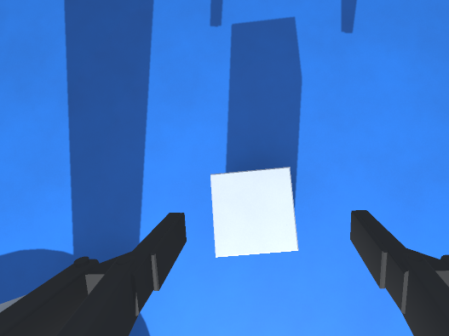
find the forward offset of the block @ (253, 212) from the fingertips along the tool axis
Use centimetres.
Around 1.5 centimetres to go.
